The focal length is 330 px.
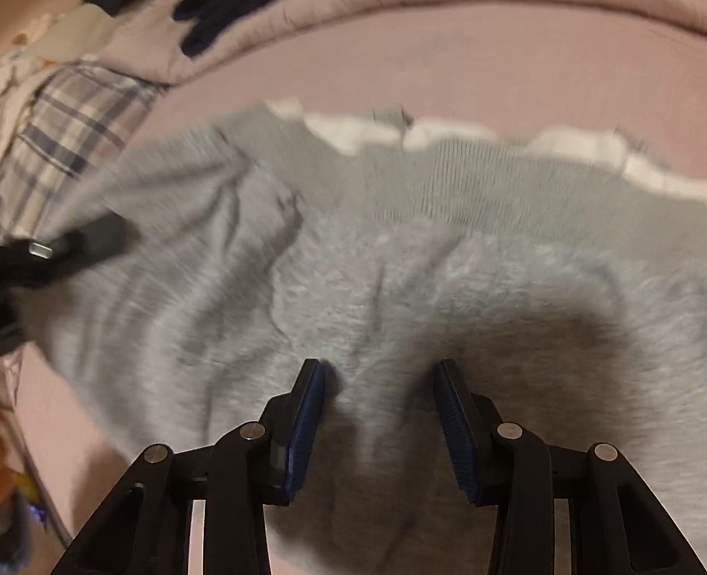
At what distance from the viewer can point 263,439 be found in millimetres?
72

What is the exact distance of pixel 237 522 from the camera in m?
0.046

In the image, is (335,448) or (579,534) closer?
(579,534)

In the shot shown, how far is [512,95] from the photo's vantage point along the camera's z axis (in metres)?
0.169

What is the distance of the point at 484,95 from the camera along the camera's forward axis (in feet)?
0.586

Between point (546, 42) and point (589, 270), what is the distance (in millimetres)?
221

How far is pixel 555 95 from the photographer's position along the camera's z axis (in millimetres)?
156

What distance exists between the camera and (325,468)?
0.359ft

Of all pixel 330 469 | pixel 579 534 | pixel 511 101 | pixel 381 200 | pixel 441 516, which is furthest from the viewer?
pixel 511 101

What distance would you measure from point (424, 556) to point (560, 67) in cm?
29.0

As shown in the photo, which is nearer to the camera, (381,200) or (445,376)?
(445,376)

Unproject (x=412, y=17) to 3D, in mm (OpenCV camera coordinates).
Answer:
(58, -298, 274)

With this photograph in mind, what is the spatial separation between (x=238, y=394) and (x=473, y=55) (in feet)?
0.909

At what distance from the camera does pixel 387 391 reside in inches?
4.50

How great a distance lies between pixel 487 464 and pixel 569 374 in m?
0.053

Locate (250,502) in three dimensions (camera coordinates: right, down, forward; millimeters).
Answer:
(-21, 41, 52)

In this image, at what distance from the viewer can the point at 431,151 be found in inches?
5.11

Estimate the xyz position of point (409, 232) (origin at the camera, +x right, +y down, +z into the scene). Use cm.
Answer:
(2.3, -2.2, 13.2)

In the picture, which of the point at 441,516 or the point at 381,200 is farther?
the point at 381,200

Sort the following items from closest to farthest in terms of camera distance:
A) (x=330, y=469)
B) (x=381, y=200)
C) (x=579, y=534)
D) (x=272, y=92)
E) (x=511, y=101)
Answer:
(x=579, y=534)
(x=330, y=469)
(x=381, y=200)
(x=511, y=101)
(x=272, y=92)

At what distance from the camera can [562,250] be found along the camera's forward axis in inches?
4.21

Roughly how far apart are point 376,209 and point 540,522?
0.420ft

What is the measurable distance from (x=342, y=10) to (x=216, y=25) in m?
0.229
